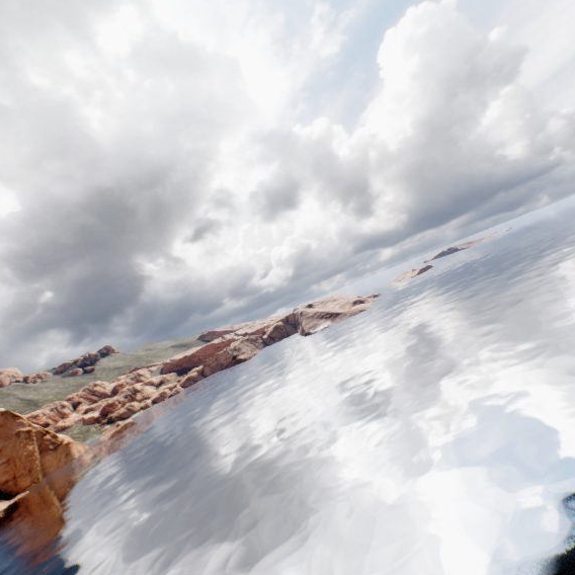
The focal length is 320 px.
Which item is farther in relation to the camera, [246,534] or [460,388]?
[460,388]

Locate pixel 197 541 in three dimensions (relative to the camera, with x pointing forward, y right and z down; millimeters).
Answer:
(28734, -7914, 22479)

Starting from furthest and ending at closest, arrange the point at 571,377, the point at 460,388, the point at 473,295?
1. the point at 473,295
2. the point at 460,388
3. the point at 571,377

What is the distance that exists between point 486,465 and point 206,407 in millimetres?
68201

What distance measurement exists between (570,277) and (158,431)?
90851 millimetres

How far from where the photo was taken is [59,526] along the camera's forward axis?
44.9m

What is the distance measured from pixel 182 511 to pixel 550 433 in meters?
35.2

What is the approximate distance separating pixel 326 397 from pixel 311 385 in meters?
10.1

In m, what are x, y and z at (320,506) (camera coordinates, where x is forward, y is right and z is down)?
(26.45, 2.68, 17.94)

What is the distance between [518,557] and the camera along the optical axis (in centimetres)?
1638

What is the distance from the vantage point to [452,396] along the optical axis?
35.1m

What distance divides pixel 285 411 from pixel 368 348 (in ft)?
84.3

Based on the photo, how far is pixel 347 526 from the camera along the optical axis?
2311cm

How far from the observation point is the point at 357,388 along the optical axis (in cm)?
4933

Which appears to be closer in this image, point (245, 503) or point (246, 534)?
point (246, 534)

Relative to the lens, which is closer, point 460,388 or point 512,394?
point 512,394

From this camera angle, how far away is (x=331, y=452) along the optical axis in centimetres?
3412

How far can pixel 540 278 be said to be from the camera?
6761 cm

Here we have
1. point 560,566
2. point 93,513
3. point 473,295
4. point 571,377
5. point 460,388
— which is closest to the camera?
point 560,566

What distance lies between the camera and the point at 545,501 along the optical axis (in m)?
18.7

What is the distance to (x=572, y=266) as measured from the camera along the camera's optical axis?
6644cm

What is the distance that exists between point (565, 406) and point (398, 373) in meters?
23.5

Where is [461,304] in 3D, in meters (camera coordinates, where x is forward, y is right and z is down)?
(74.77, 40.19, 4.09)
